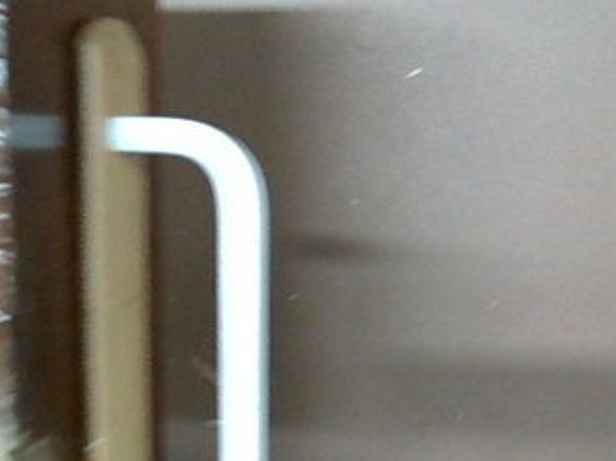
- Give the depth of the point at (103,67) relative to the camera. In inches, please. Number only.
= 6
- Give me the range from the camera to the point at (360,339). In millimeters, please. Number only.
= 311
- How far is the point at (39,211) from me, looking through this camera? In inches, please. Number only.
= 6
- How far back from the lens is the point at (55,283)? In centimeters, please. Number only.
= 15
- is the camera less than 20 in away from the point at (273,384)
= Yes
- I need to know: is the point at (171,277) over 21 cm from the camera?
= Yes
